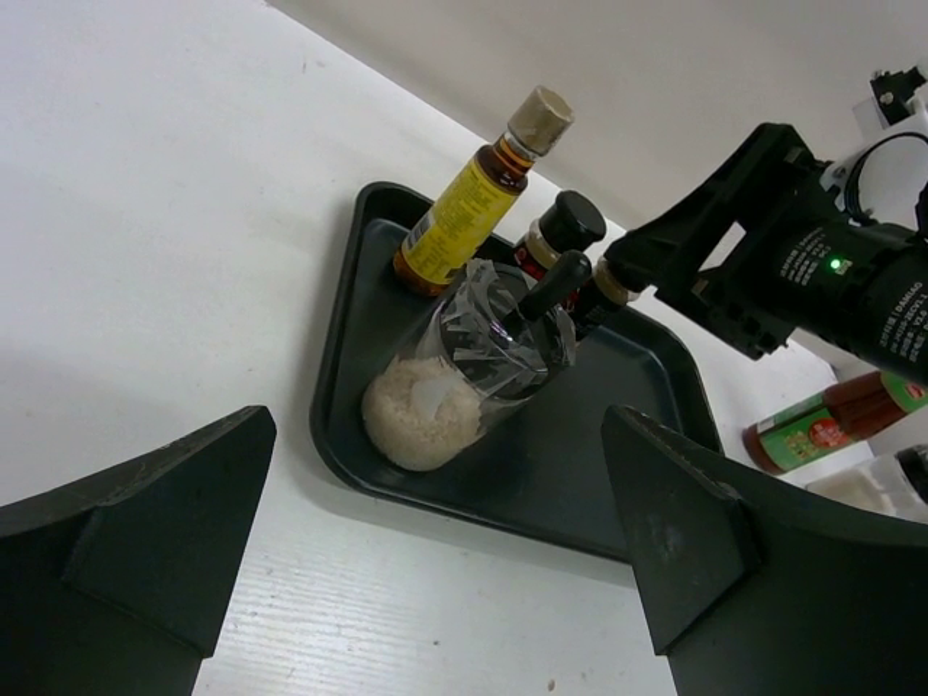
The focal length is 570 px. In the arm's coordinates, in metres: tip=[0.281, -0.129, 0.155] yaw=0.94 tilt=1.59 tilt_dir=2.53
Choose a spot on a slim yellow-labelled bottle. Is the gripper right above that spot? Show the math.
Slim yellow-labelled bottle: at (466, 213)
Spot straight below the gripper: (254, 578)
Offset right in the image ≈ 0.053 m
Offset up in the image ≈ 0.204 m
Image right, in the arm's axes = (cos(yaw), sin(yaw)) = (cos(0.94), sin(0.94)) = (0.590, 0.808)
Image up, in the arm's axes = (-sin(yaw), cos(yaw)) = (-0.808, 0.590)
Move = offset right × image right + offset up × image up = 0.053 × (0.590, 0.808) + 0.204 × (-0.808, 0.590) = (-0.134, 0.163) m
New position = tip + move = (0.281, -0.129) + (-0.134, 0.163) = (0.147, 0.034) m
Length of the move = √((-0.134)² + 0.163²) = 0.211 m
Lined up (within 0.02 m)? 0.211 ≥ 0.02, so no
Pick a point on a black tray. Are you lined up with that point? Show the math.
Black tray: at (532, 479)
Spot straight below the gripper: (254, 578)
Offset right in the image ≈ 0.157 m
Offset up in the image ≈ 0.092 m
Image right, in the arm's axes = (cos(yaw), sin(yaw)) = (cos(0.94), sin(0.94)) = (0.590, 0.808)
Image up, in the arm's axes = (-sin(yaw), cos(yaw)) = (-0.808, 0.590)
Move = offset right × image right + offset up × image up = 0.157 × (0.590, 0.808) + 0.092 × (-0.808, 0.590) = (0.018, 0.181) m
New position = tip + move = (0.281, -0.129) + (0.018, 0.181) = (0.299, 0.052) m
Length of the move = √(0.018² + 0.181²) = 0.182 m
Lined up (within 0.02 m)? 0.182 ≥ 0.02, so no
